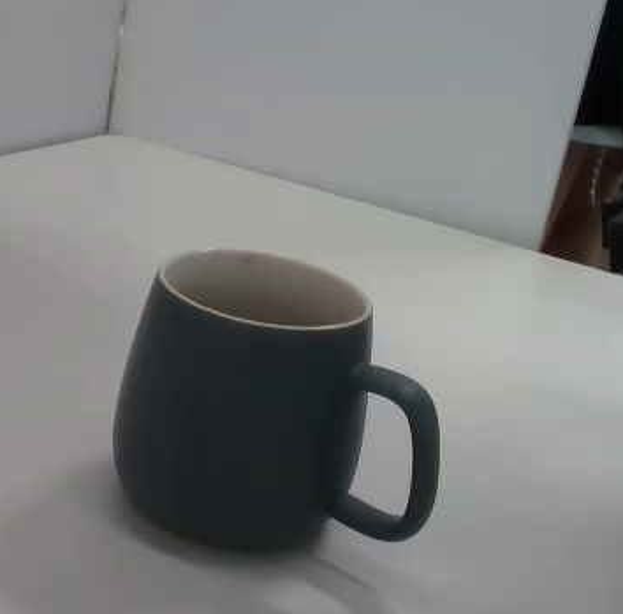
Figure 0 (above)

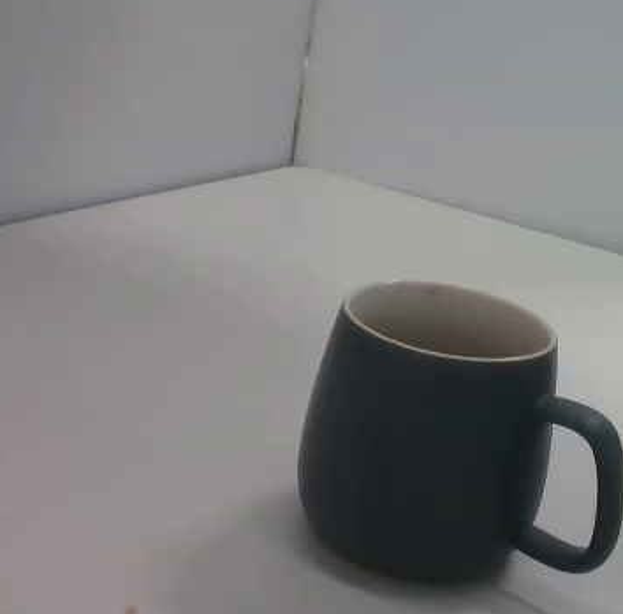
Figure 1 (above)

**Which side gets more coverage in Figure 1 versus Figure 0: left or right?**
Left.

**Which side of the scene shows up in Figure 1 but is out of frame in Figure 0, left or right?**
Left.

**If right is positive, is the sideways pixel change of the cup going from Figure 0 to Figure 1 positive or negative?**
Positive.

